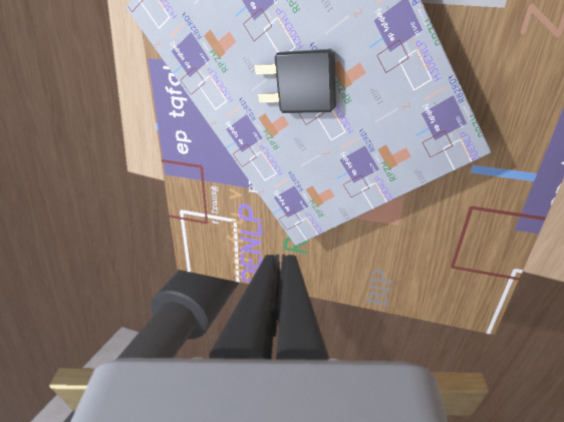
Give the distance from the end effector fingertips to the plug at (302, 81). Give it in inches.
About 8.0 in
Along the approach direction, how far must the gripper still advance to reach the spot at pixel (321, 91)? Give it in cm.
About 19.7 cm
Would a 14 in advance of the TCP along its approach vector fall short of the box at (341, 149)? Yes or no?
No
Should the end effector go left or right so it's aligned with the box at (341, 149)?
Right
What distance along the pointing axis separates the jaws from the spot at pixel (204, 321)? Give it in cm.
About 21.1 cm
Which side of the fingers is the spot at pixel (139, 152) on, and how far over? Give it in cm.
Left 18.8 cm
